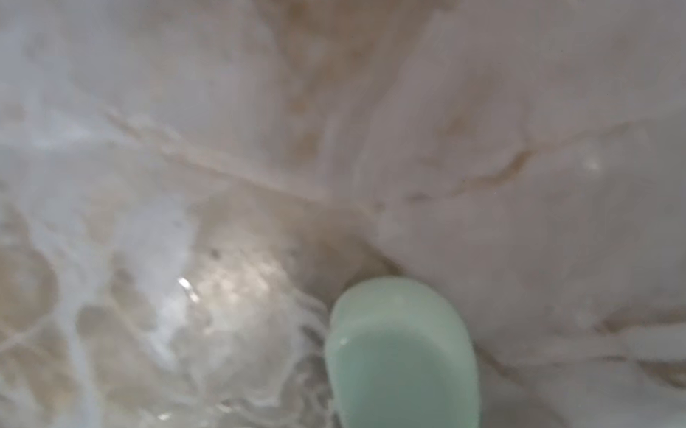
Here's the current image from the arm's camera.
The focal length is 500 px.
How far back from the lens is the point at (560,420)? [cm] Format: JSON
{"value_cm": 8.3}

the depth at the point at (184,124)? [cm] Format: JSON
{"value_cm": 7.0}

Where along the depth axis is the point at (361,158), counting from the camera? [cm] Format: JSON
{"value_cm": 6.8}

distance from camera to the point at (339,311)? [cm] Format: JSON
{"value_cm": 7.7}

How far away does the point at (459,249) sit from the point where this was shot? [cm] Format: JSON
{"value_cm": 7.1}

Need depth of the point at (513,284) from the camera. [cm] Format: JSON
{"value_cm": 7.2}

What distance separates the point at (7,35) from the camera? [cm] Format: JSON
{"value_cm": 6.8}

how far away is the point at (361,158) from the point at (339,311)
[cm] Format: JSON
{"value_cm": 2.3}

